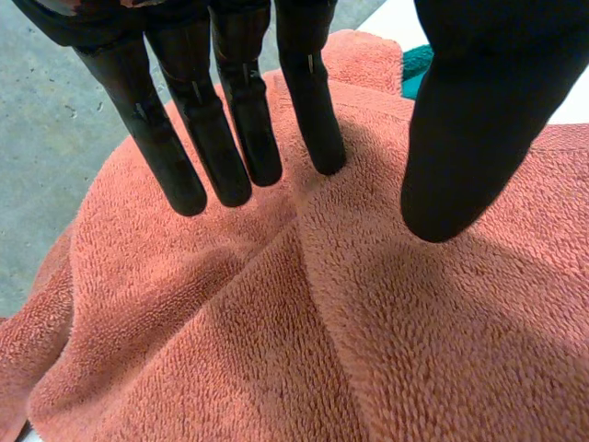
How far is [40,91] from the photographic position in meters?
0.421

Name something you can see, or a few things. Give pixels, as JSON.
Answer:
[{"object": "orange towel", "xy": [277, 350]}]

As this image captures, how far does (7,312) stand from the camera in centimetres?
44.0

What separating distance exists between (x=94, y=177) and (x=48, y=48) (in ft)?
0.506

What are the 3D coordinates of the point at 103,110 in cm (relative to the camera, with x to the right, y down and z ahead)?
(-24.3, -14.5, 45.4)

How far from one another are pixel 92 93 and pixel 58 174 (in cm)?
10.9

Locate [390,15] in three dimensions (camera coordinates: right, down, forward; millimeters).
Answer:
(134, -294, 504)

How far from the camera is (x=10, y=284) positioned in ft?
1.431

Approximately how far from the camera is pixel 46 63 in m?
0.419

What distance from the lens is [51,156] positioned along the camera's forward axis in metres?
0.436

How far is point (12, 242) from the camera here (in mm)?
431

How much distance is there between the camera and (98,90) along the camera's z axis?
1.470 ft

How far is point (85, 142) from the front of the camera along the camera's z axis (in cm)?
45.0
